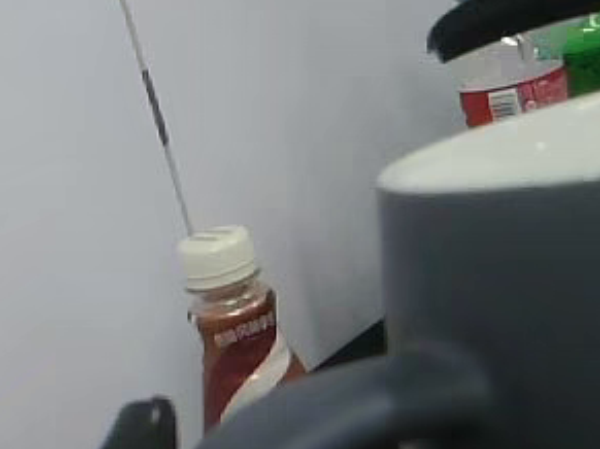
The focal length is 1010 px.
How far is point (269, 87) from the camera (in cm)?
68.3
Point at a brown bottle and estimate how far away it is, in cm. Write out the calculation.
Pixel: (234, 334)
Opposite edges: (197, 331), (279, 320)
Size in pixels = √((279 - 197)² + (331 - 320)²) = 83 px
Physical size ≈ 3.5 cm
Depth = focal length × physical size / size in pixels = 1010 × 3.5 / 83 = 42.6 cm
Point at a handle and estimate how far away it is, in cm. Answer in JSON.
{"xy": [343, 437], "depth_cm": 9.1}
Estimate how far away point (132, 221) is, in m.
0.59
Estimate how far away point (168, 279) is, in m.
0.61
